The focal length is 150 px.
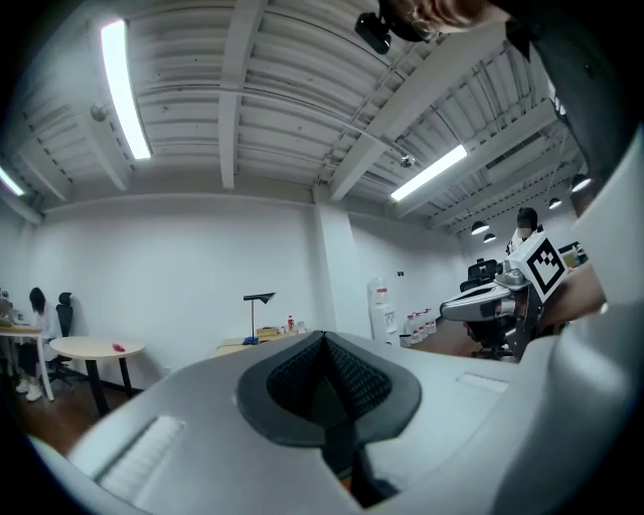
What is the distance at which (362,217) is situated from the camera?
120.98 inches

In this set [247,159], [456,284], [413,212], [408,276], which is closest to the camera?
[247,159]

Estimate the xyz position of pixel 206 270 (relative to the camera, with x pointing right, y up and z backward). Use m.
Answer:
(-1.457, -0.183, -1.650)

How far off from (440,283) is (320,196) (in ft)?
14.091

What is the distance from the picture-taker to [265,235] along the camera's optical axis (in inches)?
82.85

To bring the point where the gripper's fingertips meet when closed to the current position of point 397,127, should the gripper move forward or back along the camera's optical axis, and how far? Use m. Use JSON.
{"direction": "forward", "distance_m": 1.173}

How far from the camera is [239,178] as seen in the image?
6.794ft

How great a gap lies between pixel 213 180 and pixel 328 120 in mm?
1836

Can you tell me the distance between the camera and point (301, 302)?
2.074m

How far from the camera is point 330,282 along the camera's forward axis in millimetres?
2068

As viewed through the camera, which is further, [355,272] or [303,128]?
[355,272]

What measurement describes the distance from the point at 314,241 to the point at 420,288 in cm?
290.4

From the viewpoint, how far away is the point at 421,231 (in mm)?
4066

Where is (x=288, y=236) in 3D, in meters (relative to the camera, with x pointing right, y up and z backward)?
(-0.507, 0.288, -2.259)

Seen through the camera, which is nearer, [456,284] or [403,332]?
[403,332]

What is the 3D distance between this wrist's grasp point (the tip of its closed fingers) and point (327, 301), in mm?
2088

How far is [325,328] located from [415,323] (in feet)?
6.207

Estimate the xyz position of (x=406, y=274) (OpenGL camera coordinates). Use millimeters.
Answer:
(1941, -424, -3209)

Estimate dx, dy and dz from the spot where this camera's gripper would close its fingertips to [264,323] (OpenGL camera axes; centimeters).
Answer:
(-74.8, -82.0, -167.6)

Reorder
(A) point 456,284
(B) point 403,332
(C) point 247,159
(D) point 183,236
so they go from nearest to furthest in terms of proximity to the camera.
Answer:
(D) point 183,236 → (C) point 247,159 → (B) point 403,332 → (A) point 456,284

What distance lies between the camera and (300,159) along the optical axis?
6.705 feet

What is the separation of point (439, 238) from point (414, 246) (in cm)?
199.9

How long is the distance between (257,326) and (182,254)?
4.410ft

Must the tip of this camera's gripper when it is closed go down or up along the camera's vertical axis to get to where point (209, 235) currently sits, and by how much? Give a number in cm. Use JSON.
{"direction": "up", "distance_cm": 32.2}

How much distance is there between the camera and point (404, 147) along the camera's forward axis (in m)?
1.884

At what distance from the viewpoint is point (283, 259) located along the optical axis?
213.5 cm

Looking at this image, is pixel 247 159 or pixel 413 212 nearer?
pixel 247 159
